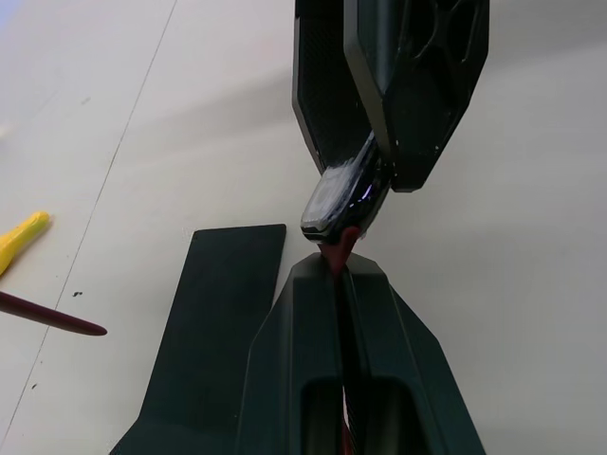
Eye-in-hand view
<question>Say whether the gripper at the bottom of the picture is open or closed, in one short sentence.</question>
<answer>The gripper is closed on a dark red item.</answer>
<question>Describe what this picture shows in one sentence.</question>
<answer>Two dark gripper-like tools meet at a small glossy dark object with a red part above a pale surface, with a dark flat rectangle below and a yellow item and a dark red stick-like item at the left.</answer>
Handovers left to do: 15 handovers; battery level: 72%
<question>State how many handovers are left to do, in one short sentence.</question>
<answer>There are 15 handovers left to do.</answer>
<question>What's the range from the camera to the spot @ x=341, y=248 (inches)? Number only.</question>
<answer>3.1</answer>
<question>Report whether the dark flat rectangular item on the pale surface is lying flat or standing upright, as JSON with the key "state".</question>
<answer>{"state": "lying flat"}</answer>
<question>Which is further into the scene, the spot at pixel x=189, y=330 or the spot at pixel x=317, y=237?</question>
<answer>spot at pixel x=189, y=330</answer>
